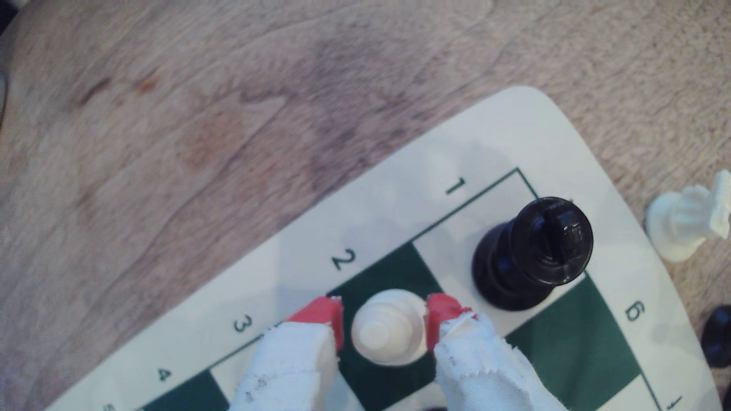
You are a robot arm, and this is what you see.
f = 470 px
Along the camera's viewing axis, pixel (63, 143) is 16.6cm out.
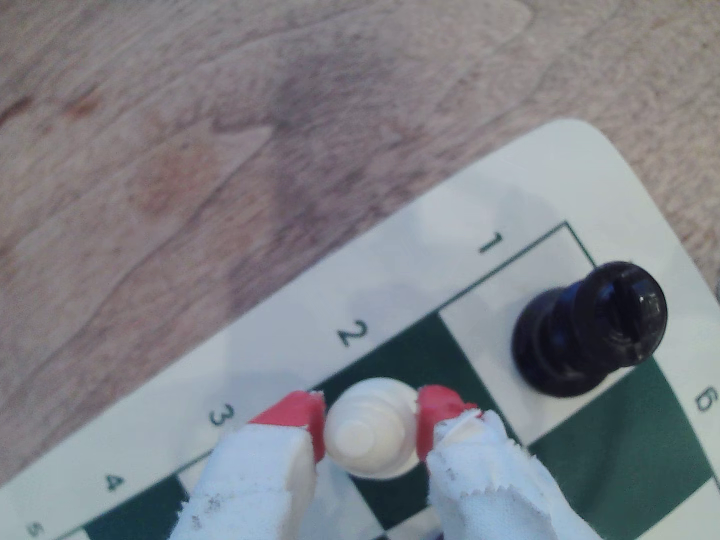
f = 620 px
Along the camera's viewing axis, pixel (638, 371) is 13.1cm out.
